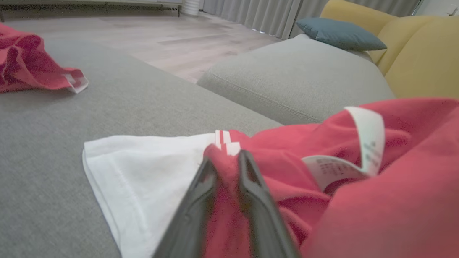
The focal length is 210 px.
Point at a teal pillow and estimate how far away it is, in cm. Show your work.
Location: (339, 34)
Opposite edges: (299, 27), (382, 42)
Apparent size = √((382 − 299)² + (42 − 27)²) = 84 px
Physical size ≈ 55.4 cm
Distance from the camera = focal length × physical size / apparent size = 210 × 55.4 / 84 = 138.5 cm
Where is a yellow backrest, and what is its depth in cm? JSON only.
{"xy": [442, 67], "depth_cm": 59.1}
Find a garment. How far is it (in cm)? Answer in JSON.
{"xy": [5, 63], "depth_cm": 18.8}
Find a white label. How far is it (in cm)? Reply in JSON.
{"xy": [332, 169], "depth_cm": 9.3}
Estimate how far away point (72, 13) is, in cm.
182.7
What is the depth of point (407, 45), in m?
1.02
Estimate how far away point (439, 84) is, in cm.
56.2
